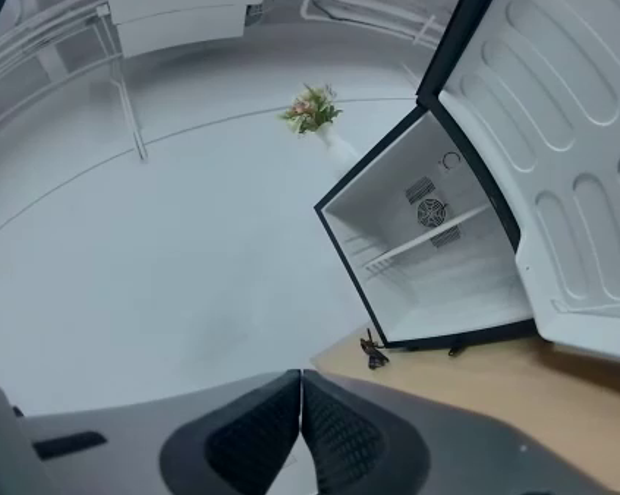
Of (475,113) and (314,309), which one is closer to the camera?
(475,113)

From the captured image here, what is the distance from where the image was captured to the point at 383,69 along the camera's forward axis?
1897 millimetres

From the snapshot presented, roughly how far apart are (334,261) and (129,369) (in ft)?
3.658

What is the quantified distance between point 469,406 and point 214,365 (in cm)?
92.7

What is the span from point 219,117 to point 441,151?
4.092ft

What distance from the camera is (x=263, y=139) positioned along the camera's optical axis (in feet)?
4.038

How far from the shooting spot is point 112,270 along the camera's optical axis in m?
0.812

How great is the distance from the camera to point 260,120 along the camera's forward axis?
1269 millimetres

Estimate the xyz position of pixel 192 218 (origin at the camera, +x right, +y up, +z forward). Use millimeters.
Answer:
(-566, 145, 990)

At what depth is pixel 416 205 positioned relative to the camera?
61.5 cm

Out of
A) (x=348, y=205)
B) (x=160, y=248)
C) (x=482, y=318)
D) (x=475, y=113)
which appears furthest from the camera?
(x=160, y=248)

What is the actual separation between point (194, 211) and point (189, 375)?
2.516 feet

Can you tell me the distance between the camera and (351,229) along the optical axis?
645 millimetres

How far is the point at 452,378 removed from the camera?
0.349 m

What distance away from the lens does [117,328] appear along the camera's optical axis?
29.64 inches

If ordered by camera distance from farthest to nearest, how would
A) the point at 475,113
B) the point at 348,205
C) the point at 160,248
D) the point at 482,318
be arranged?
the point at 160,248 → the point at 348,205 → the point at 482,318 → the point at 475,113

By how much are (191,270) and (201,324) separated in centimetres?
25.0

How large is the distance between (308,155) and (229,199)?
54.7cm

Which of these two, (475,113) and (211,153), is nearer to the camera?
(475,113)

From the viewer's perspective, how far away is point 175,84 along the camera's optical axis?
1189 millimetres

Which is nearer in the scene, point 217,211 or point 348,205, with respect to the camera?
point 348,205

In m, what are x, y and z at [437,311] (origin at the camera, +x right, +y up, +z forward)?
(0.370, -0.179, 0.573)

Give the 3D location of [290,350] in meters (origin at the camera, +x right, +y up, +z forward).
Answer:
(-0.086, -0.472, 0.940)
